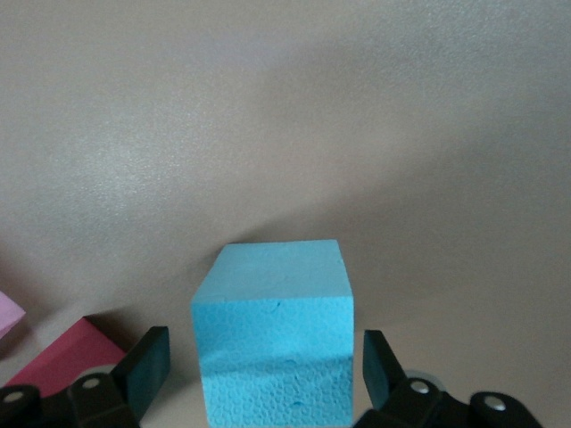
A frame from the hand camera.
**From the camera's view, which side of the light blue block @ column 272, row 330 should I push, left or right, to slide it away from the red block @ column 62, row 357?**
left

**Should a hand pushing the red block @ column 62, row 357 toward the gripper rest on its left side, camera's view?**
yes

